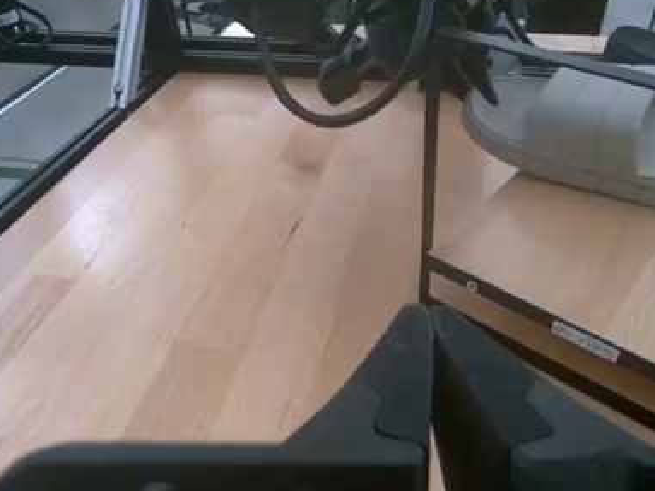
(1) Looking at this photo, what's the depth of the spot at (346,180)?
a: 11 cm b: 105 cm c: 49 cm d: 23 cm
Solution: c
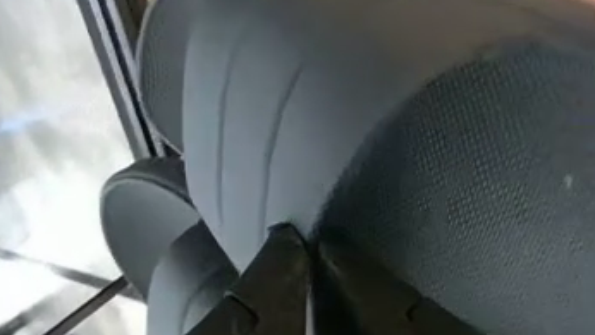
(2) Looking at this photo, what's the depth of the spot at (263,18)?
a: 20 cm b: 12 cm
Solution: b
